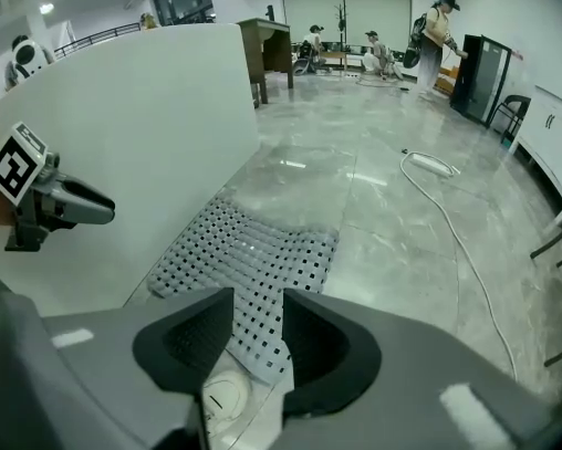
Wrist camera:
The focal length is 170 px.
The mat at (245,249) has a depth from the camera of 46 centimeters.
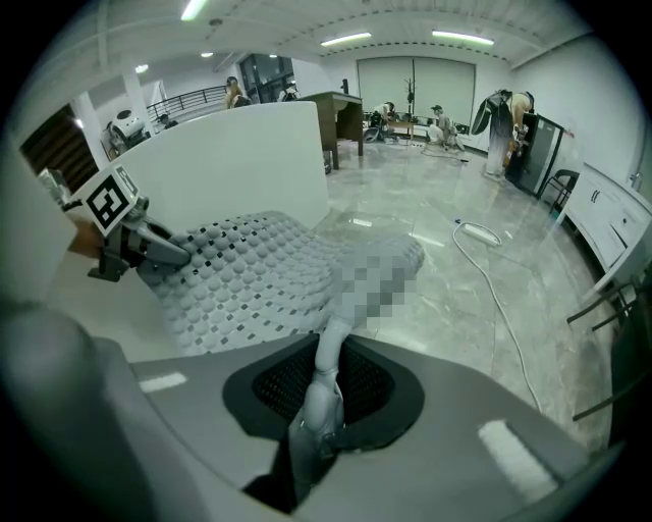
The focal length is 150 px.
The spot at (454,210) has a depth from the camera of 79 centimeters.
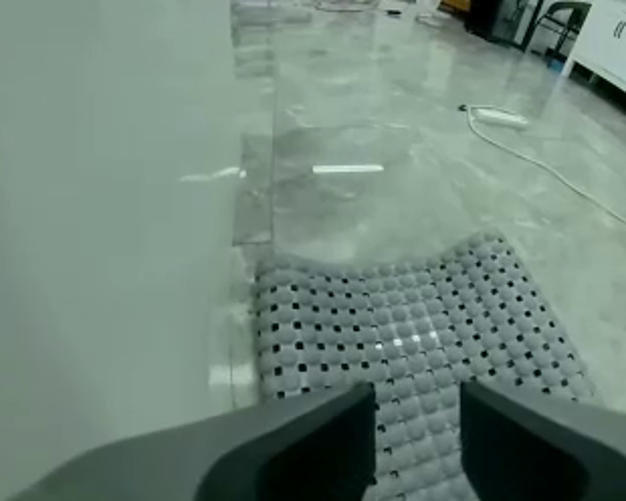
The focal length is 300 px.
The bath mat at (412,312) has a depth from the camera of 42 centimeters.
